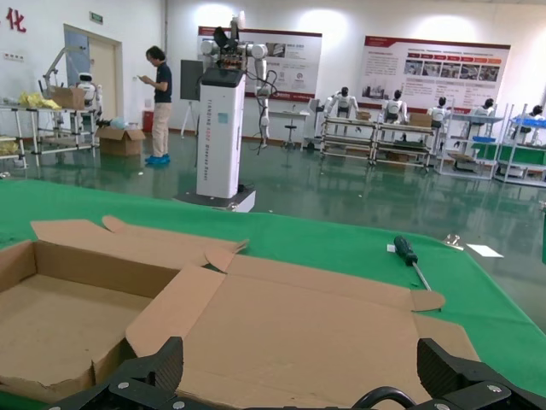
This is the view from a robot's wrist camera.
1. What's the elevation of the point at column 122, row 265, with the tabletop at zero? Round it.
0.04 m.
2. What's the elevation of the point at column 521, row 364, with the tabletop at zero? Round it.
0.00 m.
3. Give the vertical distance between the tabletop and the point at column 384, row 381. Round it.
0.05 m.
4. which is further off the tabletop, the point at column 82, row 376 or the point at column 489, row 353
The point at column 82, row 376.
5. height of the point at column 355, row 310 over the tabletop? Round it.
0.06 m.
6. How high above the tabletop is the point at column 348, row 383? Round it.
0.05 m.
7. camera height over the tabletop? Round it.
0.28 m.
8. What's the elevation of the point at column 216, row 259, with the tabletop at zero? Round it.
0.06 m.
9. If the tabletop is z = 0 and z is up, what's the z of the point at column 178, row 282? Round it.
0.07 m.
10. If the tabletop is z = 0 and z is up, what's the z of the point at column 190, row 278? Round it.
0.07 m.
